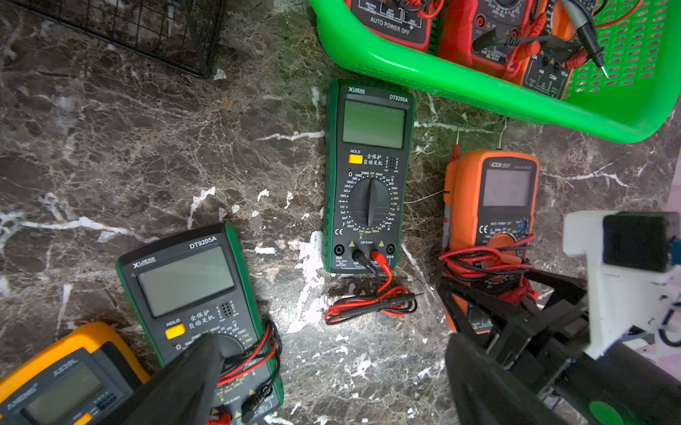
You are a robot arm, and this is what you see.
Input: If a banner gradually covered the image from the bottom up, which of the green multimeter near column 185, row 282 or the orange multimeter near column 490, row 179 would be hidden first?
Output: the green multimeter
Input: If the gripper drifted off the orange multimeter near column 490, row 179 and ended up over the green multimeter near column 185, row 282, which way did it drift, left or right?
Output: left
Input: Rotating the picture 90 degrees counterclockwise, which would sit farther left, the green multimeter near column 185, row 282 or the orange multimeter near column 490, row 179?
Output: the orange multimeter
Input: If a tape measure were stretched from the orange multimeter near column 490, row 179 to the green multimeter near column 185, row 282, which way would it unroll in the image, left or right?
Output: left
